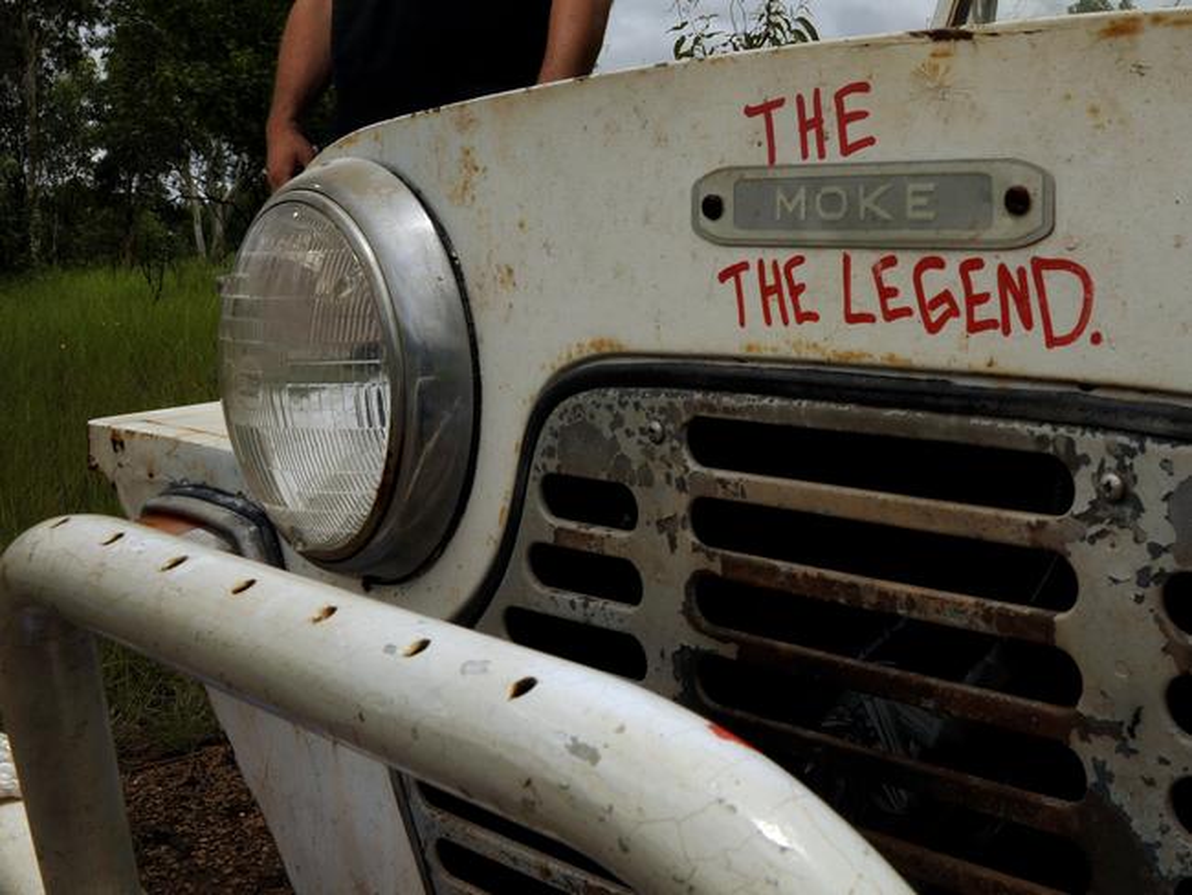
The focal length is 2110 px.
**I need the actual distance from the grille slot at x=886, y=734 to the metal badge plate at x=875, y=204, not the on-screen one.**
Estimated: 24.2 cm.

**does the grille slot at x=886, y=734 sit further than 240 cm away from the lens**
Nope.

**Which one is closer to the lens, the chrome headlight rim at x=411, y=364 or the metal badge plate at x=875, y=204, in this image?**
The closer one is the metal badge plate.

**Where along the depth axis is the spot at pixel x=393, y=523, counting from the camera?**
Around 105.2 cm.

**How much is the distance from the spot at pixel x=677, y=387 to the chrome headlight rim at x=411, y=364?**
13.9 cm or so.

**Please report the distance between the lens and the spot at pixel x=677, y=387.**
Around 95.7 cm.

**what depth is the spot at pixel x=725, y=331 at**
Roughly 93.4 cm from the viewpoint.

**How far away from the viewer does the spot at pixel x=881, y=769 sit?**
Approximately 92.0 cm.

